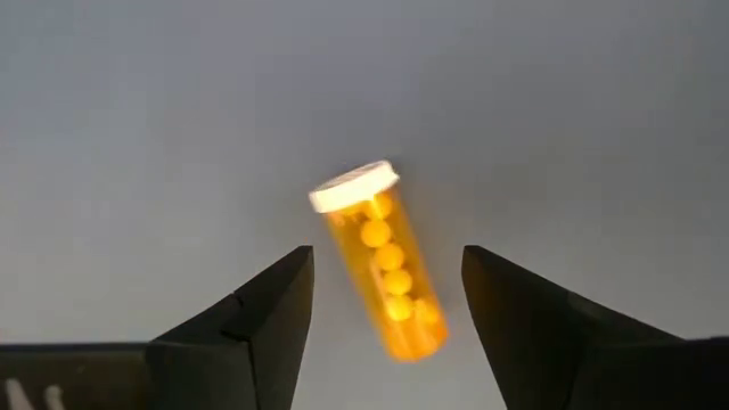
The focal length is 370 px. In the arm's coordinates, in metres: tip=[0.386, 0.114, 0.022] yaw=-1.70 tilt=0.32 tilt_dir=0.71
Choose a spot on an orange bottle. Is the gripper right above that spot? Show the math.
Orange bottle: at (382, 261)
Spot straight below the gripper: (401, 257)
Offset right in the picture ≈ -0.006 m
Offset up in the picture ≈ -0.001 m
Picture right, in the arm's axes = (cos(yaw), sin(yaw)) = (cos(-1.70), sin(-1.70)) = (-0.129, -0.992)
Picture up, in the arm's axes = (-sin(yaw), cos(yaw)) = (0.992, -0.129)
Move = offset right × picture right + offset up × picture up = -0.006 × (-0.129, -0.992) + (-0.001) × (0.992, -0.129) = (0.000, 0.006) m
New position = tip + move = (0.386, 0.114) + (0.000, 0.006) = (0.386, 0.120) m
Length of the move = √(0.000² + 0.006²) = 0.006 m
Lined up (within 0.02 m)? 0.006 < 0.02, so yes
